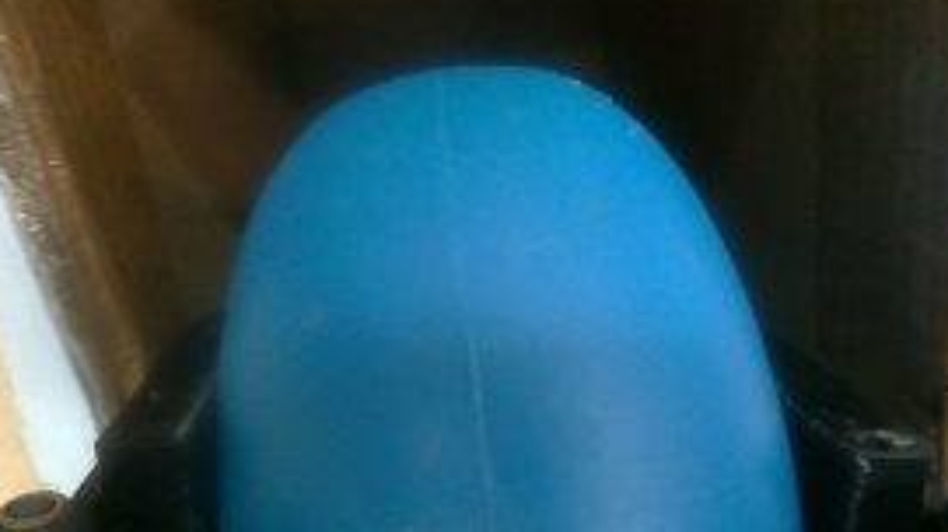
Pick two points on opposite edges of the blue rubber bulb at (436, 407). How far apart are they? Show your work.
Actual size ≈ 5.6 cm
Opposite edges: (218, 411), (774, 403)
Apparent size = √((774 − 218)² + (411 − 403)²) = 556 px
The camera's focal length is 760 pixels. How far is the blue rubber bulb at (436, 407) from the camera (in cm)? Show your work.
Depth = focal length × actual size ÷ apparent size = 760 × 5.6 ÷ 556 = 7.7 cm
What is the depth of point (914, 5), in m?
0.082
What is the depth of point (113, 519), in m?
0.073
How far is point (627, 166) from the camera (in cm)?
8.0
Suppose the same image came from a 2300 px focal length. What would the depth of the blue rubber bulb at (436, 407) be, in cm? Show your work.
Depth = focal length × actual size ÷ apparent size = 2300 × 5.6 ÷ 556 = 23.2 cm
